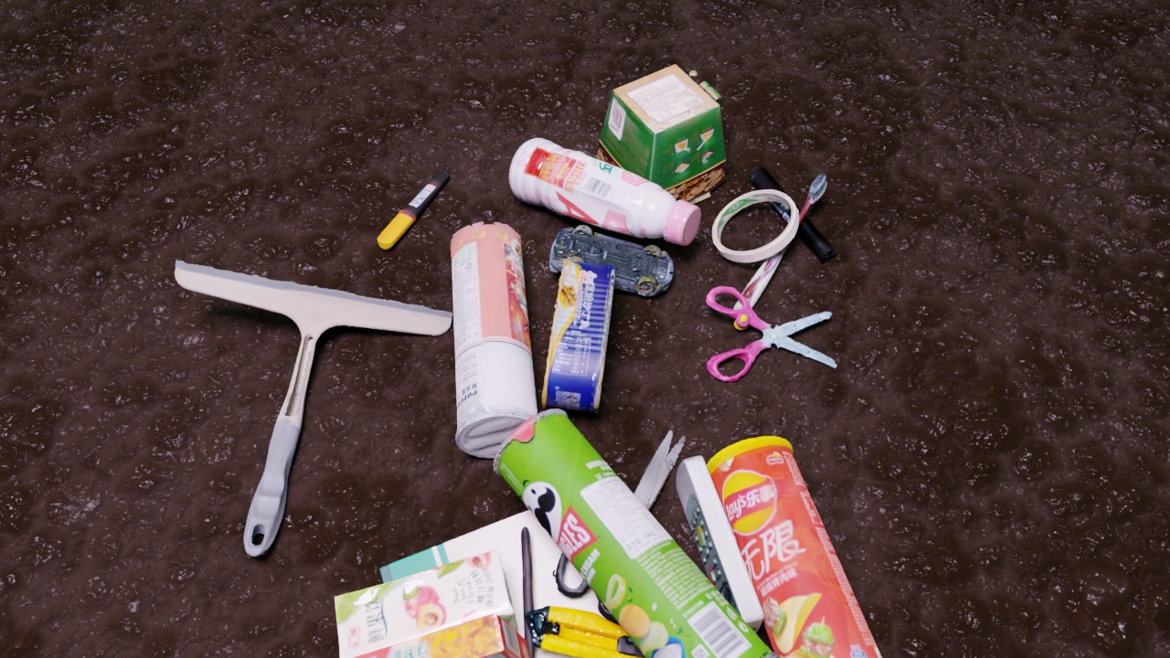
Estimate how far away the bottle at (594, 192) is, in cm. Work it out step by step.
Edge pixels: (510, 163), (698, 230)
Real span across the view ≈ 19.7 cm
Span in the image = √((698 - 510)² + (230 - 163)²) = 200 px
Focal length ≈ 840 px
Depth = focal length · real span / span in the image = 840 · 19.7 / 200 = 82.7 cm
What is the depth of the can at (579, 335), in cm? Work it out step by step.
Edge pixels: (589, 263), (569, 410)
Real span across the view ≈ 13.1 cm
Span in the image = √((589 - 569)² + (410 - 263)²) = 148 px
Depth = focal length · real span / span in the image = 840 · 13.1 / 148 = 74.4 cm
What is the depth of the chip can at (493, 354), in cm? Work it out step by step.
Edge pixels: (487, 223), (494, 457)
Real span across the view ≈ 20.8 cm
Span in the image = √((494 - 487)² + (457 - 223)²) = 234 px
Depth = focal length · real span / span in the image = 840 · 20.8 / 234 = 74.7 cm
